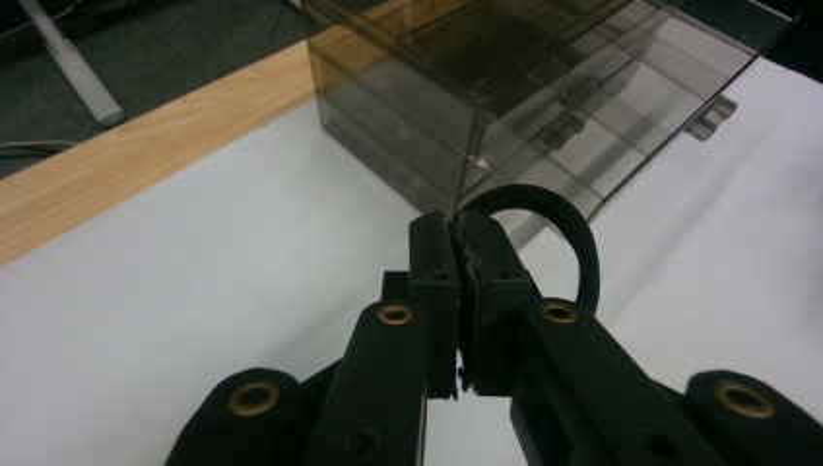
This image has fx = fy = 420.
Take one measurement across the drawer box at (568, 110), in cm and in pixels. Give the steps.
True size ≈ 25.2 cm
Edges: (317, 110), (732, 110)
Apparent size = 732 − 317 = 415 px
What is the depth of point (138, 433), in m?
0.204
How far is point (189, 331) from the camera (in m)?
0.232
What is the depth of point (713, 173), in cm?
31.5
